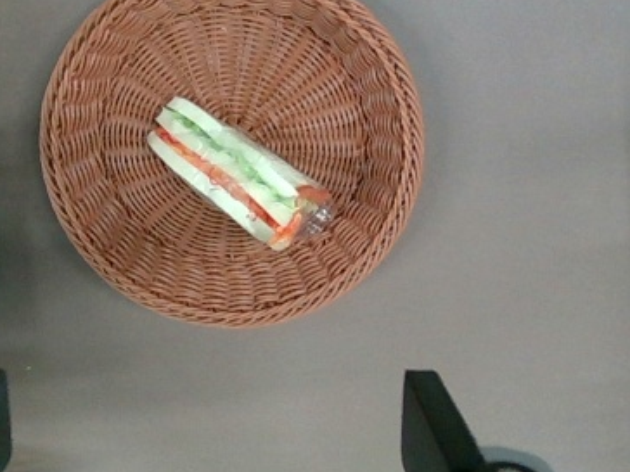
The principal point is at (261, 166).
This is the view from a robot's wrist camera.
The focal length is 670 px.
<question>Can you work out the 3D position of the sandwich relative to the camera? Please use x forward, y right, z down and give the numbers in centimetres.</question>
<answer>(47.9, -1.6, 0.4)</answer>
